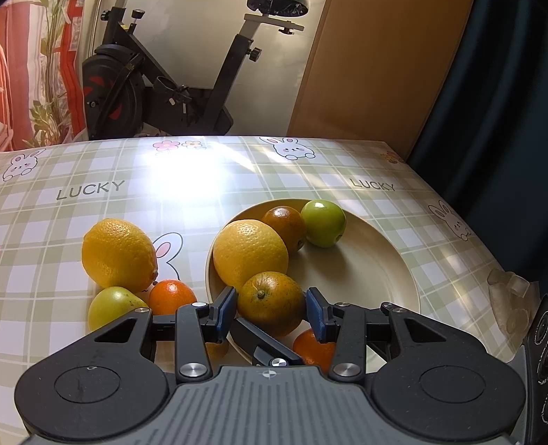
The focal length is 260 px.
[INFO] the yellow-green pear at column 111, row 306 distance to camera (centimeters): 12.7
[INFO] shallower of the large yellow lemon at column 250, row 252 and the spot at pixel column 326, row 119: large yellow lemon at column 250, row 252
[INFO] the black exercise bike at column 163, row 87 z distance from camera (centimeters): 66.0
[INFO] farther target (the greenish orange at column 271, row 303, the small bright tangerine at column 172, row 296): small bright tangerine
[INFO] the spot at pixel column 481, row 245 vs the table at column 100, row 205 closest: table at column 100, row 205
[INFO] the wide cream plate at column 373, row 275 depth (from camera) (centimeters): 24.2
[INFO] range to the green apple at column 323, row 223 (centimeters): 23.0
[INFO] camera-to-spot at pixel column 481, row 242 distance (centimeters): 35.8
